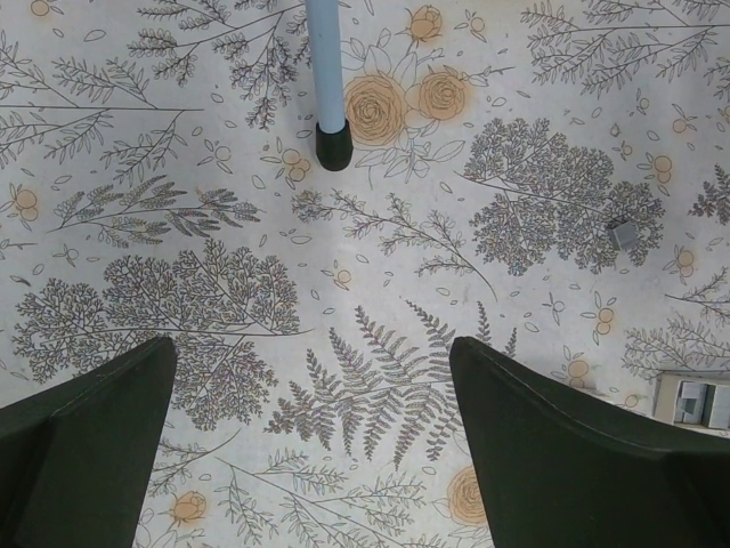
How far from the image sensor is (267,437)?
27.9 centimetres

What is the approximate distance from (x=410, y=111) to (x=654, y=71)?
5.87 inches

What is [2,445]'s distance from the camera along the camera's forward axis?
0.206ft

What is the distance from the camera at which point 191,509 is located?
0.902 ft

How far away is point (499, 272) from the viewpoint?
29.6cm

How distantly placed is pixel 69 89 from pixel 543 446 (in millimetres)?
272

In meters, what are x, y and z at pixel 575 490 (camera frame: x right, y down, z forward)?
(0.034, 0.035, 0.081)

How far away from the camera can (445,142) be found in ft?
0.928

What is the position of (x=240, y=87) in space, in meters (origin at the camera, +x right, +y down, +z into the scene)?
(-0.067, -0.100, 0.259)

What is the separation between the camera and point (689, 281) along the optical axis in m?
0.319

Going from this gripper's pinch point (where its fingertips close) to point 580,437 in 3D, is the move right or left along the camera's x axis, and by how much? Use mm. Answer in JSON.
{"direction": "right", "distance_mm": 49}

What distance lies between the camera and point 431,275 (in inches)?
11.35

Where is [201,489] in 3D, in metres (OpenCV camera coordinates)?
(-0.095, 0.125, 0.275)

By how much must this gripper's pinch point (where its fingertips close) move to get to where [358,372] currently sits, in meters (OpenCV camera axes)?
(0.011, 0.037, 0.137)

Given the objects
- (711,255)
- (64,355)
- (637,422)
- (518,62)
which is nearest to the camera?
(637,422)

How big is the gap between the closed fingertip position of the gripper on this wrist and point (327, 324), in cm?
13.2

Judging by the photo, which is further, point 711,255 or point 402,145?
point 711,255

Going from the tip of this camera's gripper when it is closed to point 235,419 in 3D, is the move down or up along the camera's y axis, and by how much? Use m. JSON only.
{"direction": "down", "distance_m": 0.063}

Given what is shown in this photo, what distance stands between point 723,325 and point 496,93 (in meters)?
0.207

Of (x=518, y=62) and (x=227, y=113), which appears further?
(x=518, y=62)

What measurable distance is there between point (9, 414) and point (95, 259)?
196 millimetres

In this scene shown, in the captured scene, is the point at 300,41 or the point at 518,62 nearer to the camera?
the point at 300,41

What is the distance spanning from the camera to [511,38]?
28.4cm

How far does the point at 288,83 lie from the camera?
0.264m

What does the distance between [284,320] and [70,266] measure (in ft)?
0.392

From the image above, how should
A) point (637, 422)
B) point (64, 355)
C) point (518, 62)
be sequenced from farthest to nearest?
point (518, 62)
point (64, 355)
point (637, 422)

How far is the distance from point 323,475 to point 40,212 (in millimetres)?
216
